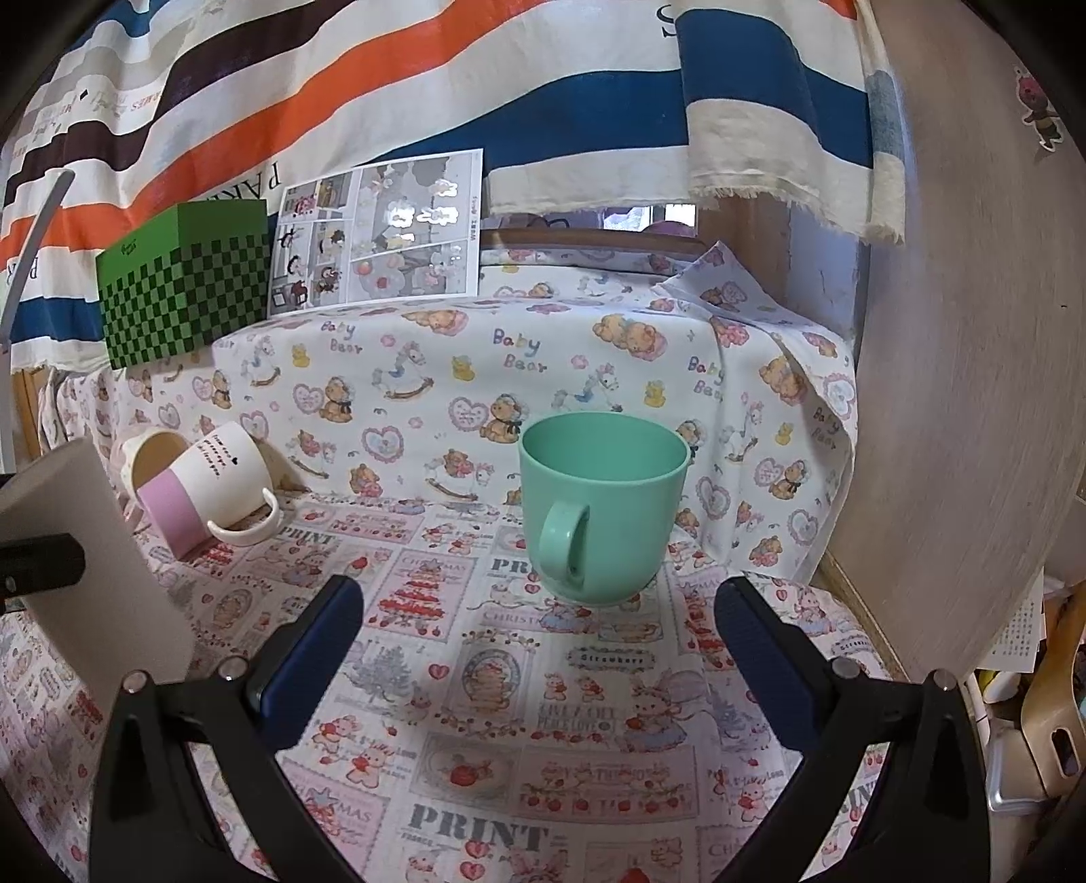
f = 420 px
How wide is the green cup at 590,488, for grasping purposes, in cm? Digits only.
7.7

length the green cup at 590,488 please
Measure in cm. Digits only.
11.6

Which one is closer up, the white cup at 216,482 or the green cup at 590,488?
green cup

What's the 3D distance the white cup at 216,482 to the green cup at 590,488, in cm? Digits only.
26.9

